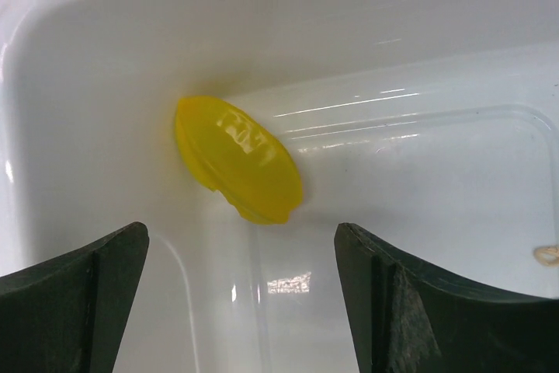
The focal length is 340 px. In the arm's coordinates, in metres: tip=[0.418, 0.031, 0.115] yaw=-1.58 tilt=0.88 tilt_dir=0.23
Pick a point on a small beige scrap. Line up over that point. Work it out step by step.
Small beige scrap: at (550, 254)
Going straight down, the gripper lands at: (266, 216)
Offset right in the picture: about 0.165 m
Offset up in the picture: about -0.024 m
Picture right, in the arm's axes = (cos(yaw), sin(yaw)) = (cos(-1.58), sin(-1.58)) = (-0.009, -1.000)
Picture up, in the arm's axes = (-sin(yaw), cos(yaw)) = (1.000, -0.009)
Move = offset right * picture right + offset up * picture up = 0.165 * (-0.009, -1.000) + (-0.024) * (1.000, -0.009) = (-0.025, -0.165) m
Goal = tip + move = (0.418, 0.031) + (-0.025, -0.165) = (0.393, -0.134) m
Length of the move = sqrt((-0.025)^2 + (-0.165)^2) = 0.167 m
Lined up to begin with (within 0.02 m)? 0.167 >= 0.02, so no
